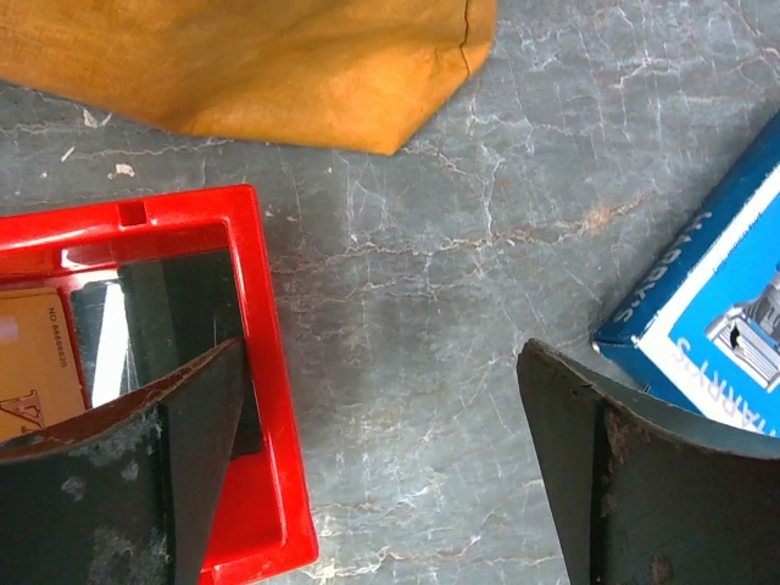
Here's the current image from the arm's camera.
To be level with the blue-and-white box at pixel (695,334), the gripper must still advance 47 mm.
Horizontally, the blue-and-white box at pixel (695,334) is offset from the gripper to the right.
